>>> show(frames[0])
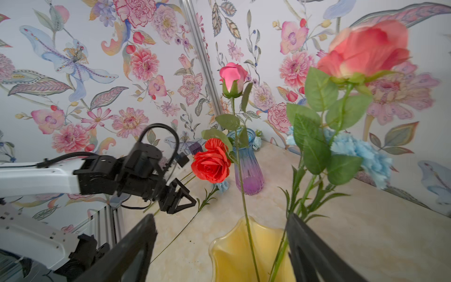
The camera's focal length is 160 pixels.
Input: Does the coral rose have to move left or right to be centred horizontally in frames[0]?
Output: Left.
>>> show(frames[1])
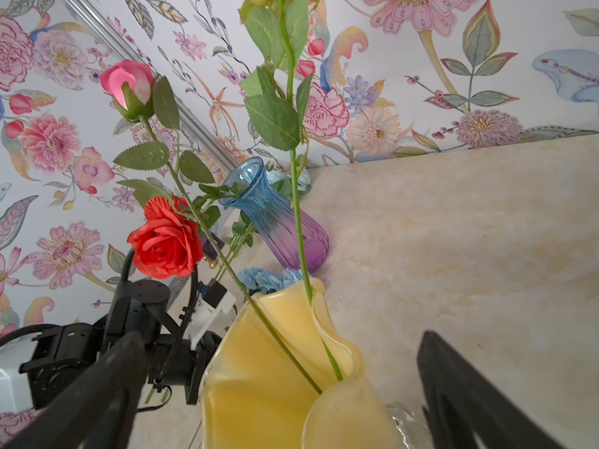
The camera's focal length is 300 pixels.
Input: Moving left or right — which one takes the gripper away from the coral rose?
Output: Right.
